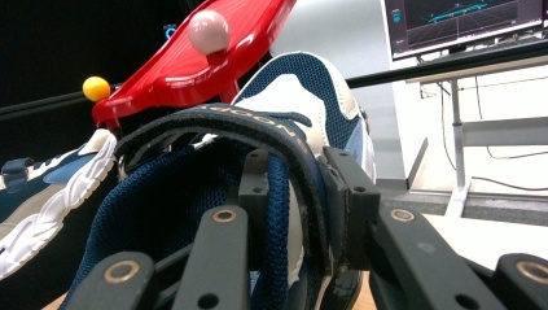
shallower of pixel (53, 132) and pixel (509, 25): Pixel (53, 132).
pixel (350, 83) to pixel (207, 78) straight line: 99 centimetres.
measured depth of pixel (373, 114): 166 centimetres.
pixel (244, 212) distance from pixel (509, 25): 170 centimetres.
